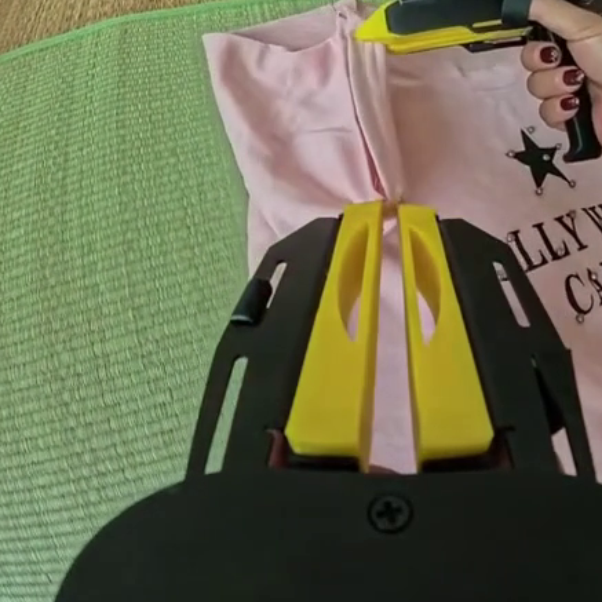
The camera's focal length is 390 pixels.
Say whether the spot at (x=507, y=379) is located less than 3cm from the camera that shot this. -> No
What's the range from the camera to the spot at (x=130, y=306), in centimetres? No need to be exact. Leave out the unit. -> 22
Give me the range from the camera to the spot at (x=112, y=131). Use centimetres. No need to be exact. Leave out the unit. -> 25
